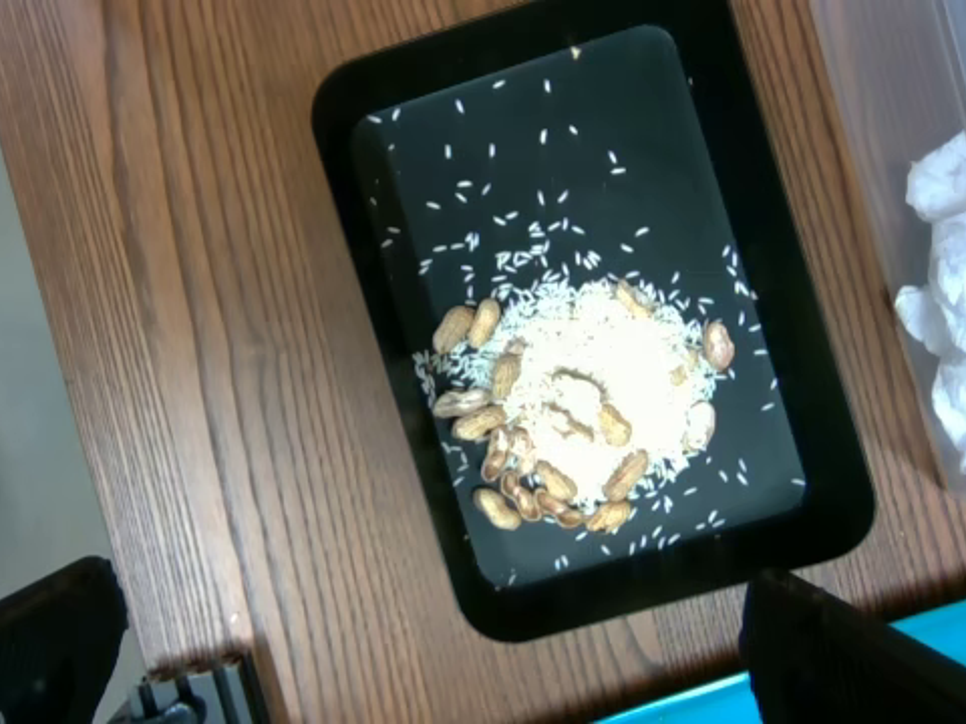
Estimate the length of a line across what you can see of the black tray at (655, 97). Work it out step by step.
Physical size ~ 19.2 cm
Edges: (386, 369), (798, 245)
Apparent size = sqrt((798 - 386)**2 + (369 - 245)**2) = 430 px
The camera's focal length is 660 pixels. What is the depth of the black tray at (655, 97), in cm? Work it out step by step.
Depth = focal length * physical size / apparent size = 660 * 19.2 / 430 = 29.5 cm
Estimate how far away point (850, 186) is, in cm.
31.4
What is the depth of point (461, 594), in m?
0.306
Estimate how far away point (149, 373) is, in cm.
34.0
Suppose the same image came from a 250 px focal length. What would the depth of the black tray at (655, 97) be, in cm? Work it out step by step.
Depth = focal length * physical size / apparent size = 250 * 19.2 / 430 = 11.2 cm
